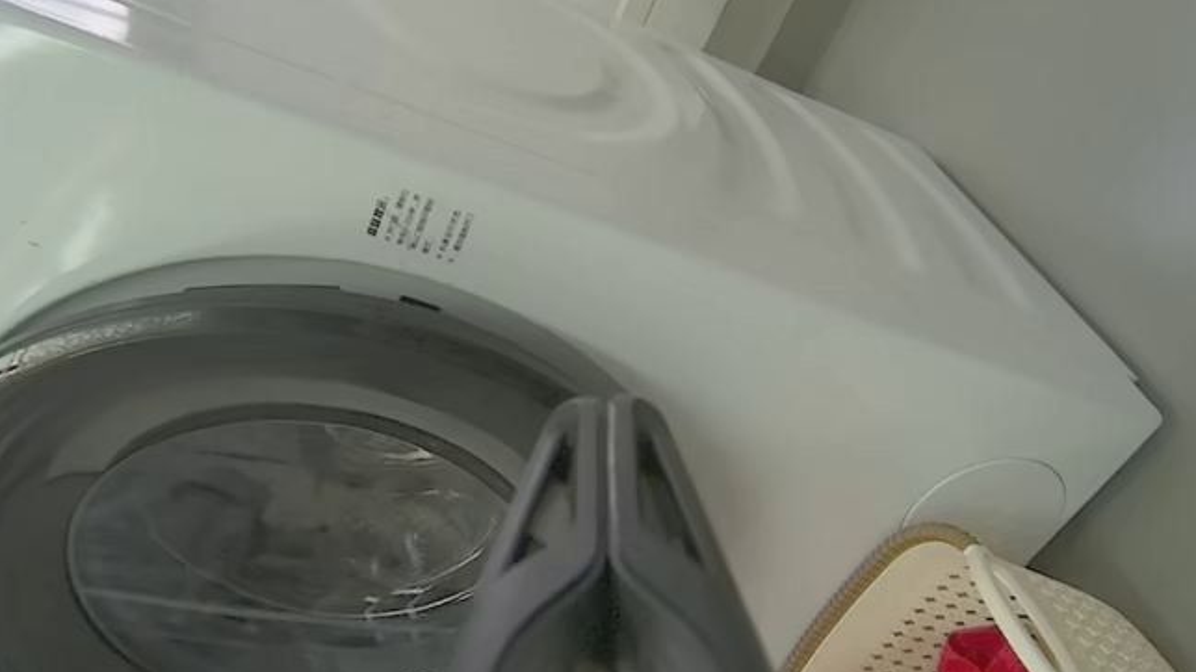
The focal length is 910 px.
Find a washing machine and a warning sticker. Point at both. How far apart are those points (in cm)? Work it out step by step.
Washing machine: at (184, 199), depth ~ 42.6 cm
Warning sticker: at (416, 227), depth ~ 43.6 cm
Offset across the image ~ 10.8 cm
Depth offset = 43.6 - 42.6 = 1.0 cm
Distance = sqrt(offset across the image**2 + depth offset**2) = sqrt(10.8**2 + 1.0**2) = 10.8 cm
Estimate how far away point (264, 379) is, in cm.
44.3
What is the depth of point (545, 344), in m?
0.448
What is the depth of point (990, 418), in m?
0.502
